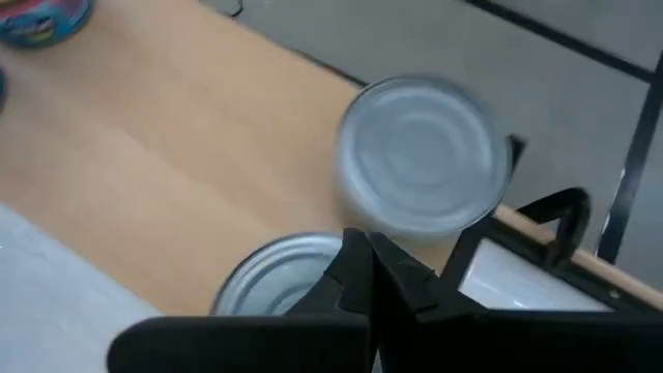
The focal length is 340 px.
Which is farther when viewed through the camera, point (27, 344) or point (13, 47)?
point (27, 344)

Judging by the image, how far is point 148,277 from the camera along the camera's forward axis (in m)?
0.193

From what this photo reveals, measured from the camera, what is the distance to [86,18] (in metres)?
0.247

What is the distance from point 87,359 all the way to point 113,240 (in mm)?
197

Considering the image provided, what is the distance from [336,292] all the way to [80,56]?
0.277 metres

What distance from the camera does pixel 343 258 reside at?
84 millimetres

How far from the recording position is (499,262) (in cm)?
35.7

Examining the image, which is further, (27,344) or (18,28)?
(27,344)

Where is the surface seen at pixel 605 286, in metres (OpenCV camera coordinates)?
(0.284, 0.103, 0.349)

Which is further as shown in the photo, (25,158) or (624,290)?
(624,290)

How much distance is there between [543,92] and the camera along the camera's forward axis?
1.248m

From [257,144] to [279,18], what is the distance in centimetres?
125.8

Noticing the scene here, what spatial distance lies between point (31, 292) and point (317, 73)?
0.348m

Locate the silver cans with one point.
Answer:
(421, 165)

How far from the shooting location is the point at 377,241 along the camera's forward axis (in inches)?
3.81

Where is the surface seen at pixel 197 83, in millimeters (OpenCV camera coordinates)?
(-97, -74, 236)

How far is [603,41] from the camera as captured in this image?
1.332 metres

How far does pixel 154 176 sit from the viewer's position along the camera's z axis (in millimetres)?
214
